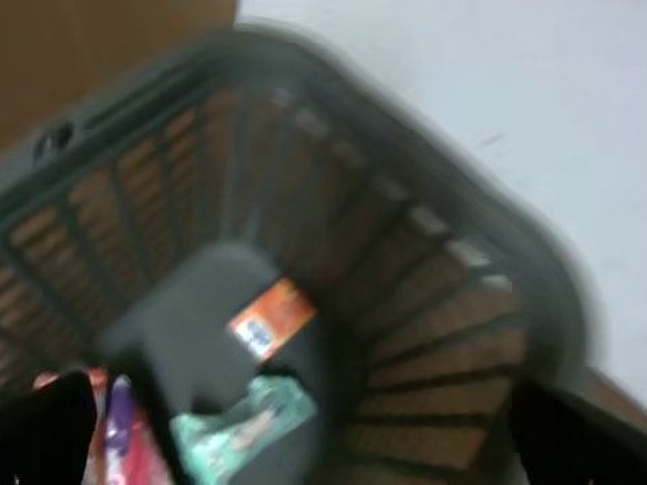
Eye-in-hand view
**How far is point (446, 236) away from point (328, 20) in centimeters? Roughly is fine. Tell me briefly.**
It's about 31 centimeters.

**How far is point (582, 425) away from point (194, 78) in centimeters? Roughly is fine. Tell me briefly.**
It's about 26 centimeters.

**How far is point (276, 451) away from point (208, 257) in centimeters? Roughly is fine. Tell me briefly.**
It's about 20 centimeters.

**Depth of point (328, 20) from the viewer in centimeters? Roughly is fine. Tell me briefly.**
Depth: 47 centimeters.

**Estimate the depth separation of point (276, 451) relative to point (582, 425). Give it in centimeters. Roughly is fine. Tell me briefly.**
Approximately 32 centimeters.

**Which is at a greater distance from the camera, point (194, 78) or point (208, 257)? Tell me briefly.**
That would be point (208, 257).

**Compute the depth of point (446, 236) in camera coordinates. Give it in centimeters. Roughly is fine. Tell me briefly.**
Maybe 29 centimeters.

